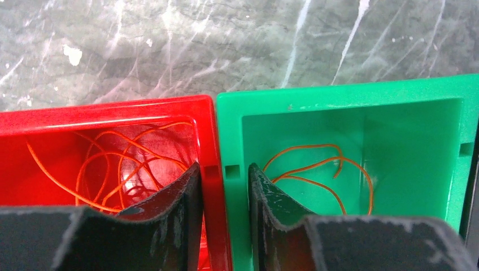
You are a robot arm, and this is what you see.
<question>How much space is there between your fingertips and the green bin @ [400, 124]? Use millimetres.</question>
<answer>Around 109 millimetres.</answer>
